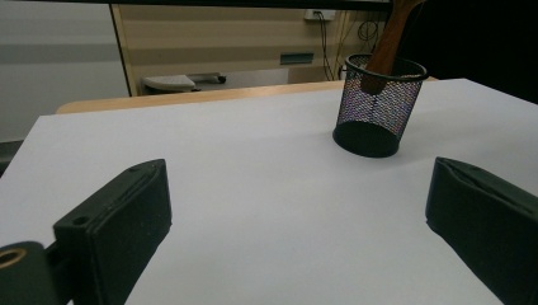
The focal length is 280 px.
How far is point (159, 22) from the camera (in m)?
1.234
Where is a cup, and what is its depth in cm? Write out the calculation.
Position in the image: (374, 113)
Opposite edges: (341, 100), (410, 112)
Size in the image = √((410 - 341)² + (112 - 100)²) = 70 px
Actual size ≈ 7.5 cm
Distance from the camera = focal length × actual size / size in the image = 280 × 7.5 / 70 = 30.0 cm
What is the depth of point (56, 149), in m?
0.298
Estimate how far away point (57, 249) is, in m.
0.056
